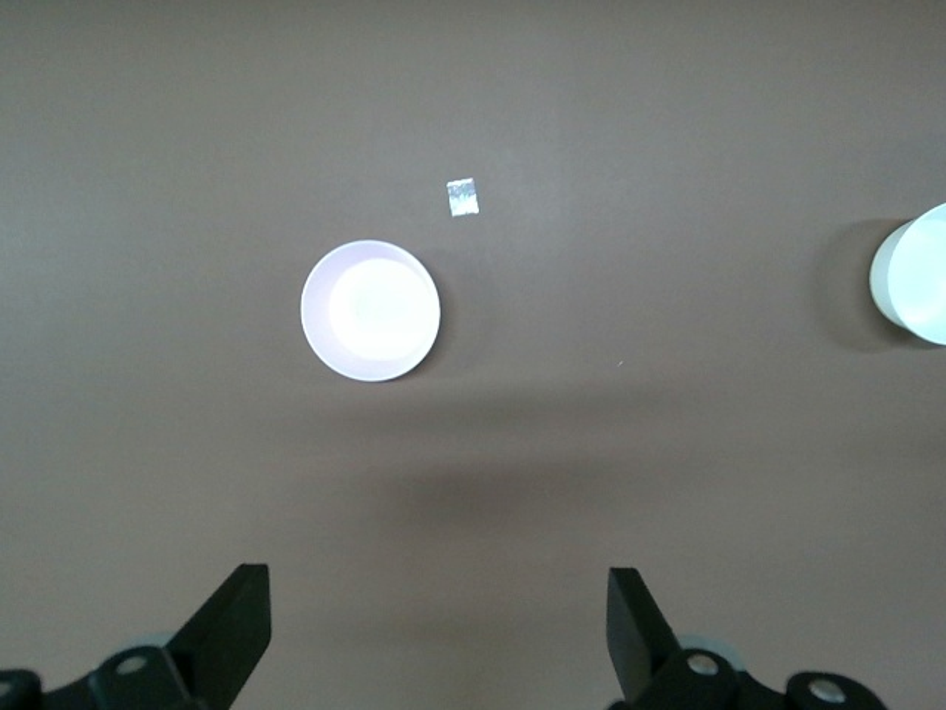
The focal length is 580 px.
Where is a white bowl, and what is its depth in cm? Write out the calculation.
Pixel: (370, 295)
Endpoints: (320, 260), (420, 361)
Size in the image = sqrt((420 - 320)^2 + (361 - 260)^2) = 142 px
Actual size: about 12.3 cm
Distance = focal length * actual size / size in the image = 580 * 12.3 / 142 = 50.2 cm
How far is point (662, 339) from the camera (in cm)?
51.7
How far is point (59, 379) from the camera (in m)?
0.544
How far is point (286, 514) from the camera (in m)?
0.555
